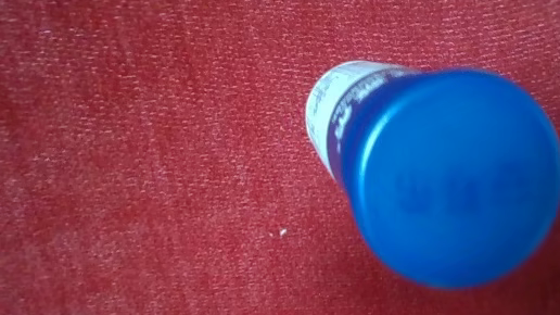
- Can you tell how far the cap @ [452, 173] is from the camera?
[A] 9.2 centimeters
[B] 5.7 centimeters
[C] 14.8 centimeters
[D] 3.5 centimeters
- [C] 14.8 centimeters
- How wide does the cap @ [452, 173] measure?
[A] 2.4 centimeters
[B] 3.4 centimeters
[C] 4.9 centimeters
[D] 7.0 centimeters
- [C] 4.9 centimeters
